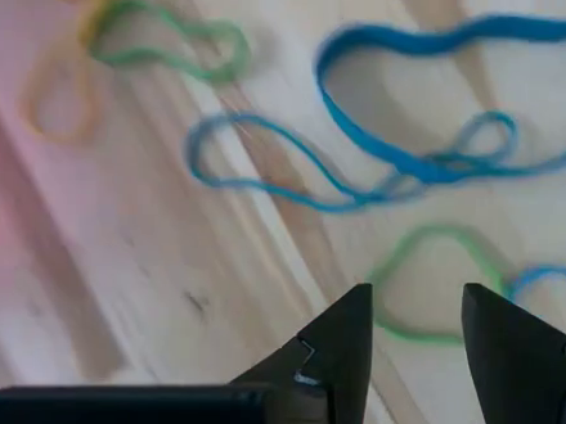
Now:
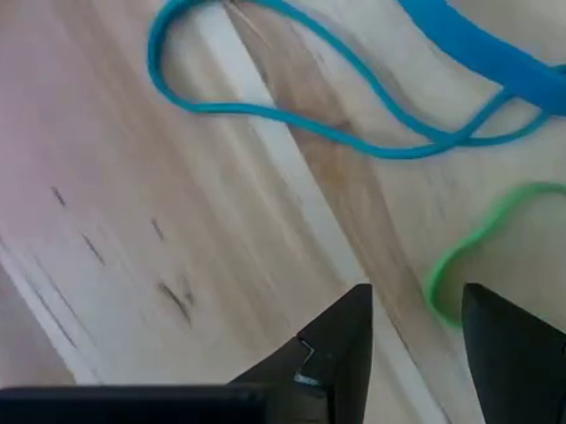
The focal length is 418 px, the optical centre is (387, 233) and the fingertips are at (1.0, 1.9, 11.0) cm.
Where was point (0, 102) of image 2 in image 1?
[97, 183]
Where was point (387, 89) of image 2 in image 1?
[329, 170]
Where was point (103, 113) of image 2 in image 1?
[158, 189]
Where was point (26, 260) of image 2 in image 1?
[104, 280]
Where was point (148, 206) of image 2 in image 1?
[181, 245]
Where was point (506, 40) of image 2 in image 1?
[394, 144]
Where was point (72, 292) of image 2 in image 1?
[132, 301]
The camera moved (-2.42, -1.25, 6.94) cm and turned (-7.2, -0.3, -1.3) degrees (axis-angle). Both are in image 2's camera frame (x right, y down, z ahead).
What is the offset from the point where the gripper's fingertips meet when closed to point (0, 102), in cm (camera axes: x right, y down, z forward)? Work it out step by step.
Match in image 1: (97, 183)
Lens distortion: small
Without the rotation = (97, 183) rotated by (7.2, 0.3, 1.3) degrees = (95, 122)
Disparity in x = 95 - 0 = 95 px
Pixels from centre = 95 - 387 = -292 px
Depth = (focal length × move right - pixels from centre × move ahead) / disparity = (418 × (-2.42) - (-292) × 6.94) / 95 = (-1011.56 - (-2026.48)) / 95 = 1014.92 / 95 = 10.7 cm
Right of the camera = (x - centre x) × depth / focal length = (0 - 387) × 10.7 / 418 = -9.9 cm
Down from the camera = (y - centre y) × depth / focal length = (102 - 233) × 10.7 / 418 = -3.4 cm
Offset = (right, down, depth) - fingertips = (-9.9, -3.4, 10.7) - (1.0, 1.9, 11.0) = (-10.9, -5.3, -0.3) cm
Between the fingers? no
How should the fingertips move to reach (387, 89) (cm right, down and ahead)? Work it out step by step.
Match in image 1: (329, 170)
Lens distortion: small
Without the rotation = (329, 170) rotated by (7.2, 0.3, 1.3) degrees = (332, 114)
Disparity in x = 332 - 387 = -55 px
Pixels from centre = 332 - 387 = -55 px
Depth = (focal length × move right - pixels from centre × move ahead) / disparity = (418 × (-2.42) - (-55) × 6.94) / (-55) = (-1011.56 - (-381.7)) / (-55) = -629.86 / (-55) = 11.5 cm
Right of the camera = (x - centre x) × depth / focal length = (387 - 387) × 11.5 / 418 = 0.0 cm
Down from the camera = (y - centre y) × depth / focal length = (89 - 233) × 11.5 / 418 = -4.0 cm
Offset = (right, down, depth) - fingertips = (0.0, -4.0, 11.5) - (1.0, 1.9, 11.0) = (-1.0, -5.9, 0.5) cm
Between the fingers? no
